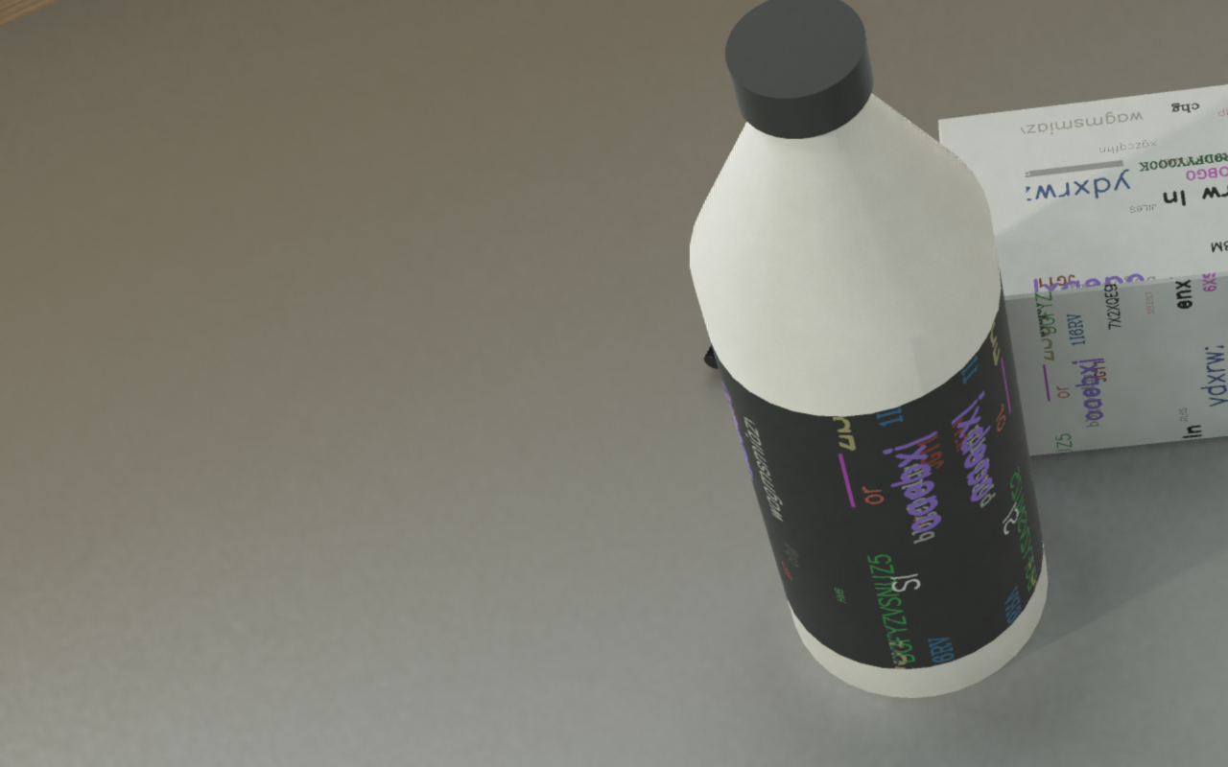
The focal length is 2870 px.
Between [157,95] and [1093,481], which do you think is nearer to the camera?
[1093,481]

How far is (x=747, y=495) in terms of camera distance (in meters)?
0.802

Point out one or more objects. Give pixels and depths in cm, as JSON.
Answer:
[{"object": "bottle", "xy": [868, 365], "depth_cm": 63.7}]

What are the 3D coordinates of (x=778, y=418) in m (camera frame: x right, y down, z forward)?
(0.038, 0.008, 0.662)

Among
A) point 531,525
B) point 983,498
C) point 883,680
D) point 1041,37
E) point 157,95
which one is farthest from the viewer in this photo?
point 157,95

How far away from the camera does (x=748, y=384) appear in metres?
0.659

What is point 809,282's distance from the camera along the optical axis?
2.059 feet

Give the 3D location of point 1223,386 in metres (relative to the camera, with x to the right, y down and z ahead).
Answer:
(0.162, 0.001, 0.762)

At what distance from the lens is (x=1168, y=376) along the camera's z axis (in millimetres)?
759

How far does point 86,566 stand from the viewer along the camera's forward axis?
2.741 ft

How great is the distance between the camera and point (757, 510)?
798 mm

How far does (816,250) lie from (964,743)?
177 millimetres

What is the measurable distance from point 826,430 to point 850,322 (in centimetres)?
3.7

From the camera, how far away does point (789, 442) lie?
66.9 cm

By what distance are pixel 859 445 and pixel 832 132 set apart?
8.6 centimetres

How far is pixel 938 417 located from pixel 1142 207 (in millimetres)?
116

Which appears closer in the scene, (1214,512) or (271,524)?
(1214,512)

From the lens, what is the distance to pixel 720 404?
0.823 meters
